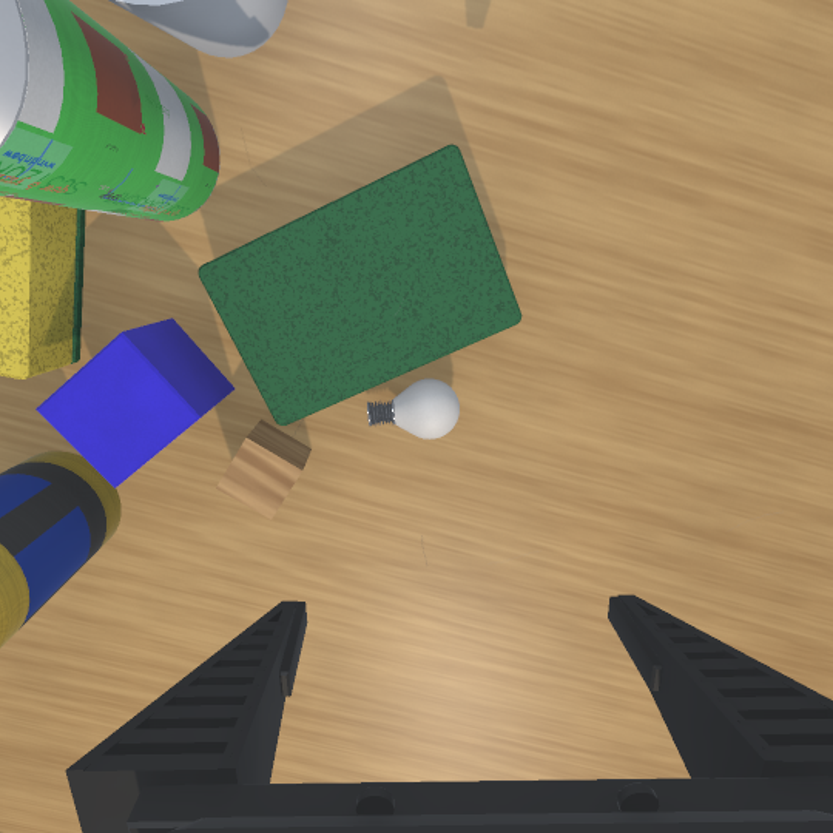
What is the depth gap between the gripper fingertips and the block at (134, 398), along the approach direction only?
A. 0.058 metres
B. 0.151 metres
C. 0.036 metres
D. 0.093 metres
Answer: D.
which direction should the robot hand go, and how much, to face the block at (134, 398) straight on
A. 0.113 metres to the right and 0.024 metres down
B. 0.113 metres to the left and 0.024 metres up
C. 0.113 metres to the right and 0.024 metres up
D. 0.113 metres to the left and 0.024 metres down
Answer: B.
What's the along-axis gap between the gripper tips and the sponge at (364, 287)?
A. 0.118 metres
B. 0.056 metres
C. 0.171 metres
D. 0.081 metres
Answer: A.
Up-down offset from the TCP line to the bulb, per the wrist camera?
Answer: 0.013 metres up
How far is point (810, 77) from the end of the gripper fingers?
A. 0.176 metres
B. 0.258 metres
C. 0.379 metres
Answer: B.
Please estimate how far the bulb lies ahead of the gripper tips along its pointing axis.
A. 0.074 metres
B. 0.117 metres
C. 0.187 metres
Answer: B.
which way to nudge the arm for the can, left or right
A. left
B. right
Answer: A.
